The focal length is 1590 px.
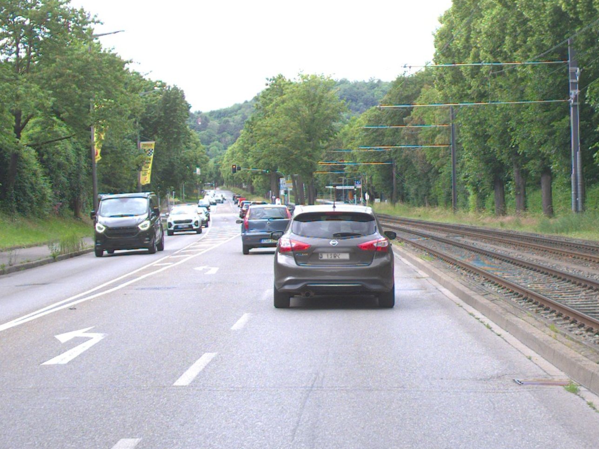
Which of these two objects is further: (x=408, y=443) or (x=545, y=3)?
(x=545, y=3)

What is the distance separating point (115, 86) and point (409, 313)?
168ft

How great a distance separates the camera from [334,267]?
22.2 meters

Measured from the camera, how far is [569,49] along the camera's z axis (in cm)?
7246

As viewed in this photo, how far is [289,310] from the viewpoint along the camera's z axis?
22703mm

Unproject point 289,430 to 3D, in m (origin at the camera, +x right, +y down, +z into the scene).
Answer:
(-0.07, 1.37, 10.69)

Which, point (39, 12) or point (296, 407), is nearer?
point (296, 407)

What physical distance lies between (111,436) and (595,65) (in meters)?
68.4

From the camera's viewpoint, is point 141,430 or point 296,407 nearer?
point 141,430

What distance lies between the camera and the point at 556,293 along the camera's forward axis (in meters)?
28.2

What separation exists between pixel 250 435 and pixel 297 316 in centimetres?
1123

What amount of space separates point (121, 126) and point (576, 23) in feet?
74.8

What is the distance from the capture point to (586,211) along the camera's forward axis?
2611 inches

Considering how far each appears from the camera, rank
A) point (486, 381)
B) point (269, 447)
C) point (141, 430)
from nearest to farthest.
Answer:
point (269, 447) < point (141, 430) < point (486, 381)

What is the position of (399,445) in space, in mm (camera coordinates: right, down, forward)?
(627, 1373, 9970)

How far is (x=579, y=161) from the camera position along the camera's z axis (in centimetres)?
7385

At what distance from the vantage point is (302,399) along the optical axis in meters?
12.3

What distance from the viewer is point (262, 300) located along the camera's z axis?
25068mm

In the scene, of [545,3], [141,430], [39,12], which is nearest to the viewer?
[141,430]

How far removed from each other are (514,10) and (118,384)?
209ft

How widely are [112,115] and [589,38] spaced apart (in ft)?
73.9

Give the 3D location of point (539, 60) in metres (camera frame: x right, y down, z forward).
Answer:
(11.15, -7.59, 73.68)

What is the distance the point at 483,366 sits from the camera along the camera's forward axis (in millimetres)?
14912
